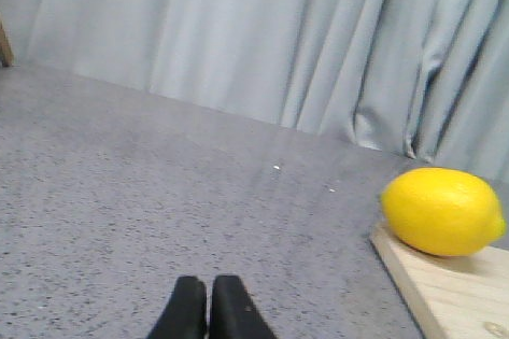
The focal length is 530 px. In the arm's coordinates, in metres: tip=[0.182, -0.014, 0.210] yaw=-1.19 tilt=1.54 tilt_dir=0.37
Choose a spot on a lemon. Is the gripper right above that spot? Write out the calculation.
Lemon: at (443, 210)
Where the gripper would land: below the image
Offset right in the image: about 0.188 m
Offset up in the image: about 0.241 m
Image right, in the arm's axes = (cos(yaw), sin(yaw)) = (cos(-1.19), sin(-1.19)) = (0.372, -0.928)
Image up, in the arm's axes = (-sin(yaw), cos(yaw)) = (0.928, 0.372)
Move = offset right * image right + offset up * image up = 0.188 * (0.372, -0.928) + 0.241 * (0.928, 0.372) = (0.294, -0.085) m
Target = tip + move = (0.182, -0.014) + (0.294, -0.085) = (0.476, -0.099) m
Length of the move = sqrt(0.294^2 + (-0.085)^2) = 0.306 m
Lined up (within 0.02 m)? 0.306 >= 0.02, so no
